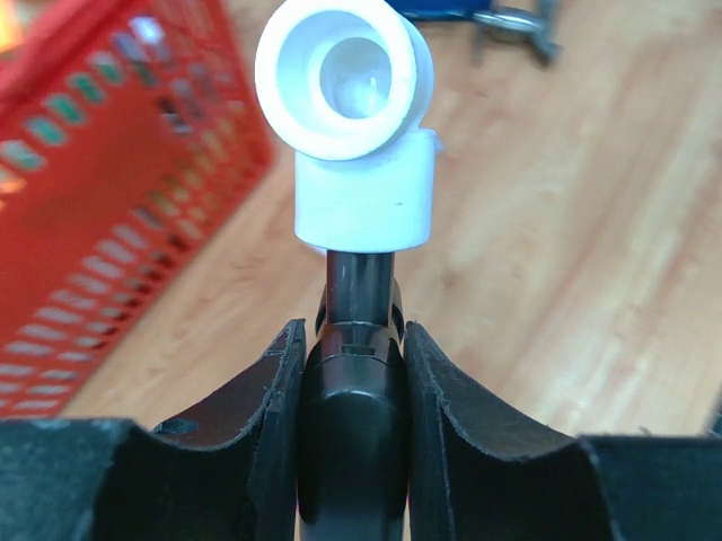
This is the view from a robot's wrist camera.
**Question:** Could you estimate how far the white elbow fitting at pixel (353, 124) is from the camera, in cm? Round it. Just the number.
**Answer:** 11

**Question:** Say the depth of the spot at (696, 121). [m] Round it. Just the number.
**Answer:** 0.40

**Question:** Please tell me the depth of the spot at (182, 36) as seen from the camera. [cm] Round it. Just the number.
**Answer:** 29

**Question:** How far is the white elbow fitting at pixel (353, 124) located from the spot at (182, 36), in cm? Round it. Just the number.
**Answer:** 23

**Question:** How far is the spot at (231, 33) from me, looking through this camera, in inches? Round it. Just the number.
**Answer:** 13

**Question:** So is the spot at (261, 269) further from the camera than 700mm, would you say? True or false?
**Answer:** False

